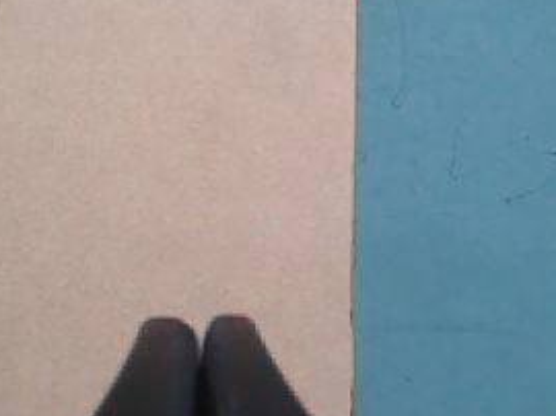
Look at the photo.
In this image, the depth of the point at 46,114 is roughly 253 millimeters.
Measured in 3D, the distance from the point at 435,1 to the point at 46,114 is 113 millimeters.
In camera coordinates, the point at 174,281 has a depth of 245 millimeters.
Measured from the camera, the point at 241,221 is 253 millimeters away.
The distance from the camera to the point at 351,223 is 259 millimeters.
